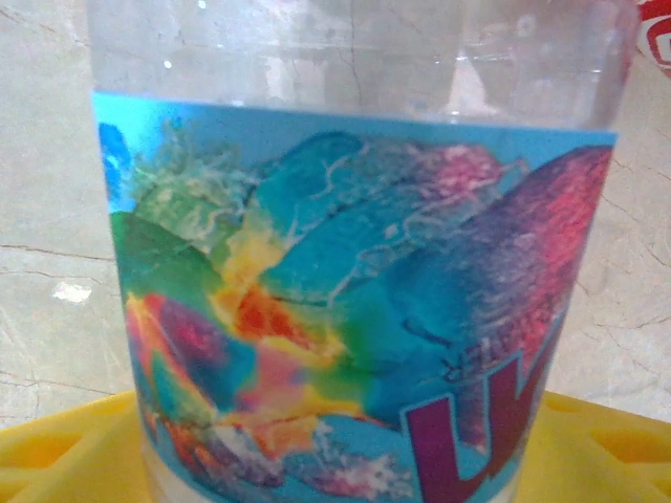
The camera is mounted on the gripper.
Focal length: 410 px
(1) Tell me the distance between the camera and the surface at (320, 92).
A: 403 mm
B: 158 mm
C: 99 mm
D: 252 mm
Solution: C
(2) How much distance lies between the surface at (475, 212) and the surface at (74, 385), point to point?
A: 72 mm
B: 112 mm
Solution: B
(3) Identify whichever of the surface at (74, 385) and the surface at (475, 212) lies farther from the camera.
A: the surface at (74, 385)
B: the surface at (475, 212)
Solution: A
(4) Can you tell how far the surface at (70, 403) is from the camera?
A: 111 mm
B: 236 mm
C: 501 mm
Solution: A
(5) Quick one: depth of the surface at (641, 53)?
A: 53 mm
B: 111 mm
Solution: B
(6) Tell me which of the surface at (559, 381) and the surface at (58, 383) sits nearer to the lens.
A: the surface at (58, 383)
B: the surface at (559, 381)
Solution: A
